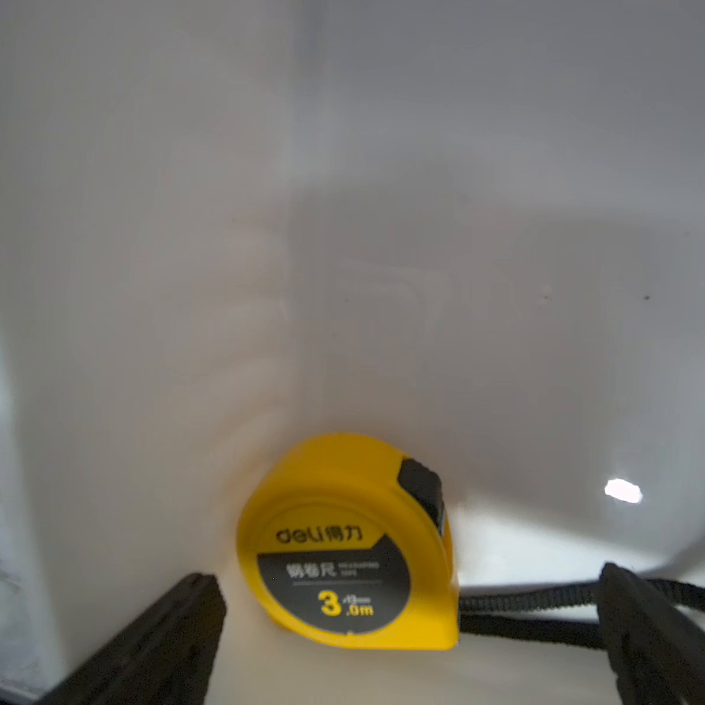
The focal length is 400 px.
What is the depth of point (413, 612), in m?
0.097
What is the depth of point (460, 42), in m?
0.087
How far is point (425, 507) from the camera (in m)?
0.095
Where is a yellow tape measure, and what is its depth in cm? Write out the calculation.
Position in the image: (343, 534)
Opposite edges: (347, 433), (347, 647)
Apparent size = 647 - 433 = 214 px
True size ≈ 5.3 cm
Depth = focal length · true size / apparent size = 400 · 5.3 / 214 = 9.9 cm
